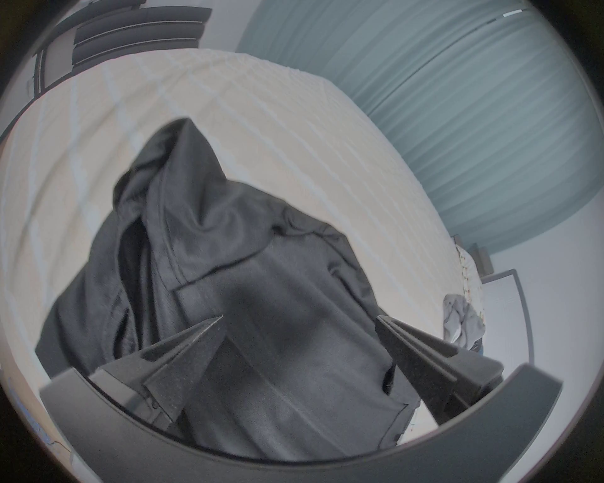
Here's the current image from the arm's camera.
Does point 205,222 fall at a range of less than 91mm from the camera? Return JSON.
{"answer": false}

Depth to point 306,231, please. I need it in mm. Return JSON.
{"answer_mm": 192}

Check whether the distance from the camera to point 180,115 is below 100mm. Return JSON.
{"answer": false}

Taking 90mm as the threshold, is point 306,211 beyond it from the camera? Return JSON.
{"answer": true}

